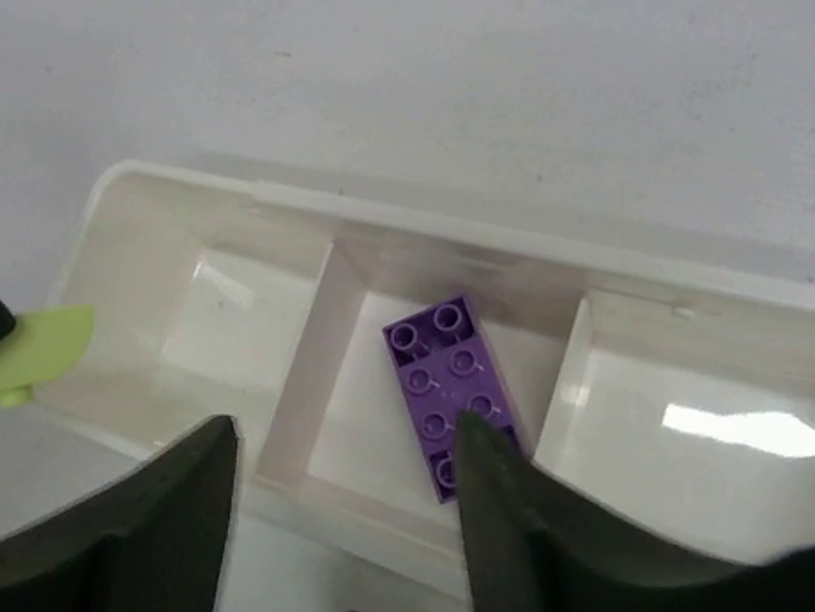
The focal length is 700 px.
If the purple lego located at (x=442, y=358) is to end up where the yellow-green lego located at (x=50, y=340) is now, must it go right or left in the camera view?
Left

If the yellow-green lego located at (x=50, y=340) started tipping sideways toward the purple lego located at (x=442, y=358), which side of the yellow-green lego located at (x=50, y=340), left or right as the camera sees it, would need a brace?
Right

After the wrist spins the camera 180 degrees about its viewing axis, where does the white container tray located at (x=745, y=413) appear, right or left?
Left

